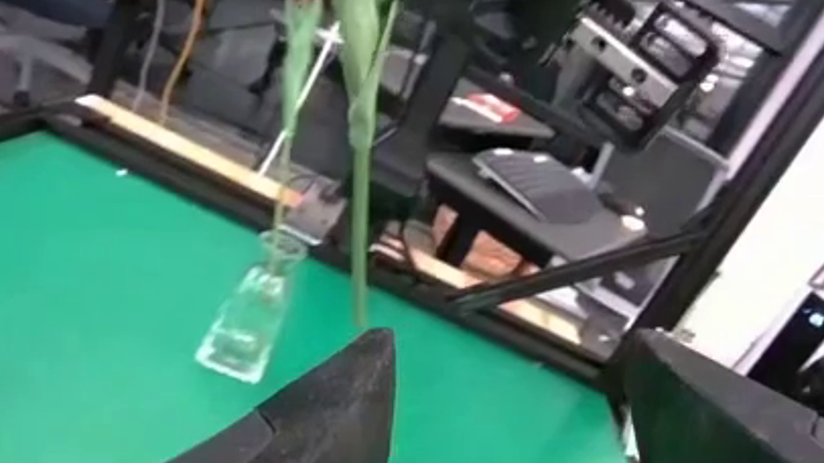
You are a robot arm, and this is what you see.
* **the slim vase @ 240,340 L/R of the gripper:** left
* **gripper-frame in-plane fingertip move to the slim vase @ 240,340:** left by 0.17 m, down by 0.19 m
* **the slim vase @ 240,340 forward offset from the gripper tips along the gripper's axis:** 0.35 m
